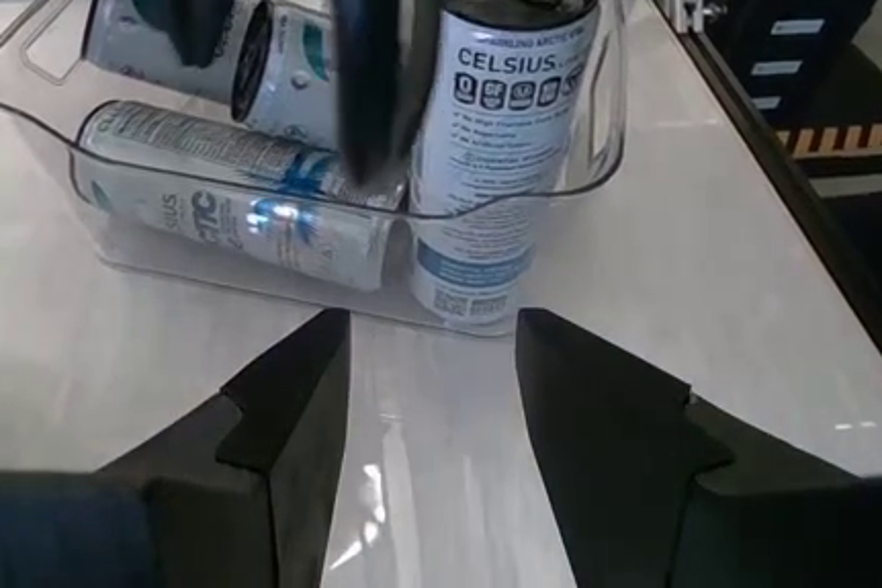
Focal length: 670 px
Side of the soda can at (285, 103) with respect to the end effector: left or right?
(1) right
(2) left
(2)
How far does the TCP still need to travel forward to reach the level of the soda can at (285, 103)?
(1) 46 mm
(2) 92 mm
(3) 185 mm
(3)
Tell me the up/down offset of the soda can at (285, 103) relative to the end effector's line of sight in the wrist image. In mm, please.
8 mm up
